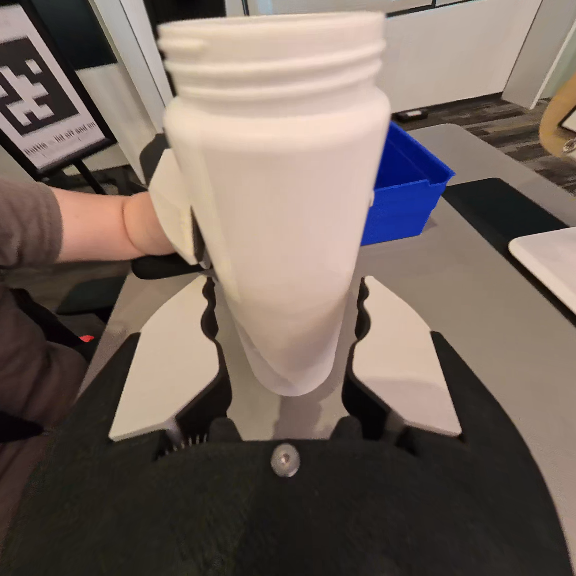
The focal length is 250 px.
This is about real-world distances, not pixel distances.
[INFO] Distance (point [331, 304], point [413, 78]): 327 centimetres
[INFO] nearest pick (point [138, 269], point [359, 118]): point [359, 118]
[INFO] 3D dist point [359, 118] to point [456, 107]: 360 centimetres
